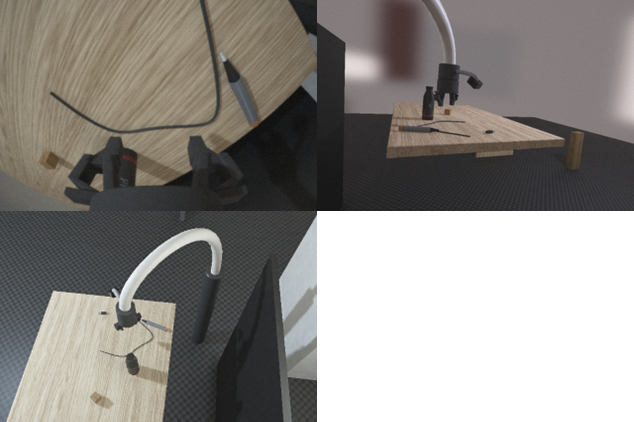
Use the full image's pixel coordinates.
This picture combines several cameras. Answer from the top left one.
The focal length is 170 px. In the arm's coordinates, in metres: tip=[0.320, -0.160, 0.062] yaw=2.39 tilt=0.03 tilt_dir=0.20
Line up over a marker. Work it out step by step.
Marker: at (240, 92)
Spot straight below the gripper: (156, 85)
Offset right in the picture ≈ 0.096 m
Offset up in the picture ≈ 0.002 m
Picture right, in the arm's axes = (cos(yaw), sin(yaw)) = (cos(2.39), sin(2.39)) = (-0.731, 0.683)
Picture up, in the arm's axes = (-sin(yaw), cos(yaw)) = (-0.683, -0.731)
Move = offset right · picture right + offset up · picture up = 0.096 · (-0.731, 0.683) + 0.002 · (-0.683, -0.731) = (-0.072, 0.064) m
Target = tip + move = (0.320, -0.160) + (-0.072, 0.064) = (0.248, -0.096) m
Length of the move = √((-0.072)² + 0.064²) = 0.096 m
Lined up already (within 0.02 m)? 0.096 ≥ 0.02, so no
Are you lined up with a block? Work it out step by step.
Block: at (49, 160)
Spot straight below the gripper: (156, 85)
Offset right in the picture ≈ -0.222 m
Offset up in the picture ≈ -0.170 m
Picture right, in the arm's axes = (cos(yaw), sin(yaw)) = (cos(2.39), sin(2.39)) = (-0.731, 0.683)
Picture up, in the arm's axes = (-sin(yaw), cos(yaw)) = (-0.683, -0.731)
Move = offset right · picture right + offset up · picture up = -0.222 · (-0.731, 0.683) + (-0.170) · (-0.683, -0.731) = (0.278, -0.027) m
Target = tip + move = (0.320, -0.160) + (0.278, -0.027) = (0.598, -0.187) m
Length of the move = √(0.278² + (-0.027)²) = 0.279 m
Lined up (within 0.02 m)? 0.279 ≥ 0.02, so no
